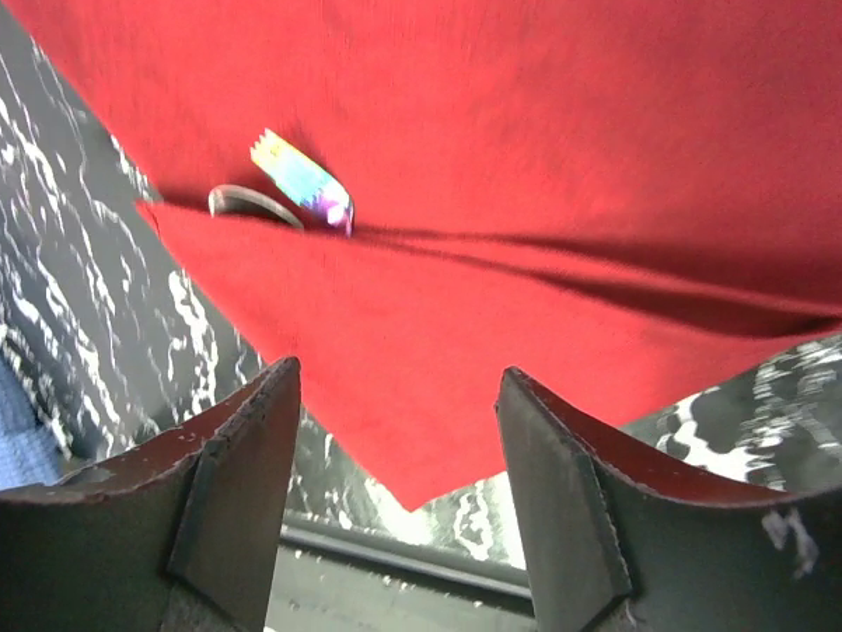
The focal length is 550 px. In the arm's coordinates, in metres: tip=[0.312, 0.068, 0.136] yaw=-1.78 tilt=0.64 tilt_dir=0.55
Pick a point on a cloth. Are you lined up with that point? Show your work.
Cloth: pixel (584, 154)
Spot straight below the gripper: (519, 245)
Offset right in the image ≈ 0.024 m
Offset up in the image ≈ 0.042 m
Image right, in the arm's axes = (cos(yaw), sin(yaw)) = (cos(-1.78), sin(-1.78)) = (-0.208, -0.978)
Image up, in the arm's axes = (-sin(yaw), cos(yaw)) = (0.978, -0.208)
Move = offset right × image right + offset up × image up = 0.024 × (-0.208, -0.978) + 0.042 × (0.978, -0.208) = (0.036, -0.032) m
Goal = tip + move = (0.312, 0.068) + (0.036, -0.032) = (0.348, 0.036) m
Distance to move = √(0.036² + (-0.032)²) = 0.048 m
Lined up (within 0.02 m)? 0.048 ≥ 0.02, so no
